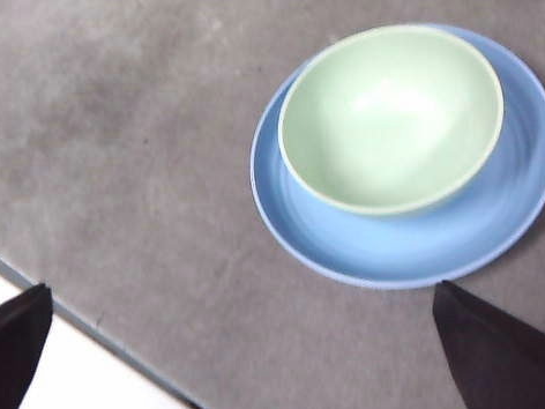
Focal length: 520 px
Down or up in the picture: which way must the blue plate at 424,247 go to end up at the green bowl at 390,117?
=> up
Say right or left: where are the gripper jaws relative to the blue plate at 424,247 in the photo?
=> left
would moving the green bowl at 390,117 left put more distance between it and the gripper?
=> nope
